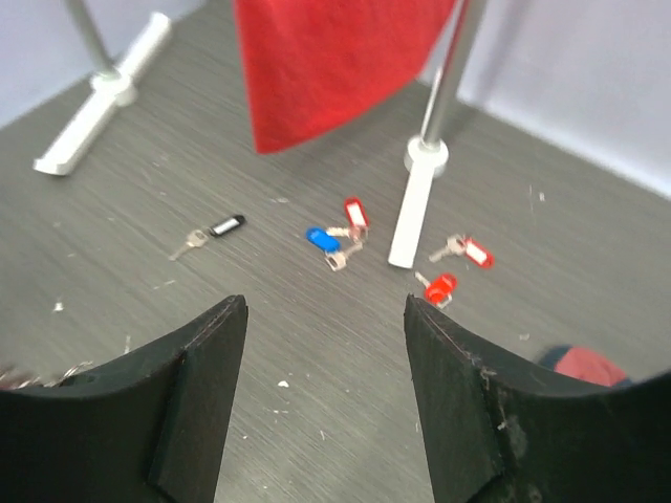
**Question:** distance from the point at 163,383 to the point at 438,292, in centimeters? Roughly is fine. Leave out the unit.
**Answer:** 43

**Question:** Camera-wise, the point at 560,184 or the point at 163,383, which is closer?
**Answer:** point at 163,383

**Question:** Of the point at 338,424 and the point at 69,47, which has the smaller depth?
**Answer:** point at 338,424

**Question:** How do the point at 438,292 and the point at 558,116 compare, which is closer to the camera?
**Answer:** point at 438,292

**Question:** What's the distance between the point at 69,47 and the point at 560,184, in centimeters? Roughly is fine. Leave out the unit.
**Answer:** 81

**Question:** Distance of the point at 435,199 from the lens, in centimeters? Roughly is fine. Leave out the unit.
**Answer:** 55

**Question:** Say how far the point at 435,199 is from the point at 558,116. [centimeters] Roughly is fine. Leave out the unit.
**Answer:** 24

